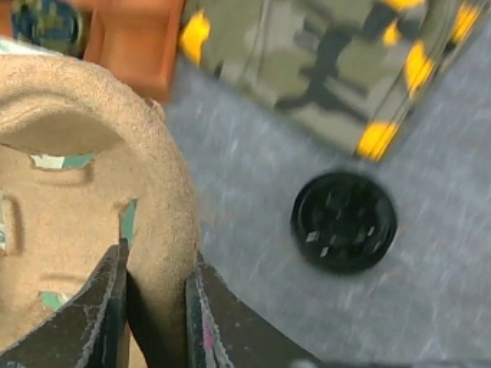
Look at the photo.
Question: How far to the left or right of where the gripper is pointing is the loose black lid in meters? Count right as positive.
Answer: 0.167

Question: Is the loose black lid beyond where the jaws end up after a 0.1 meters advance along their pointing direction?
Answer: yep

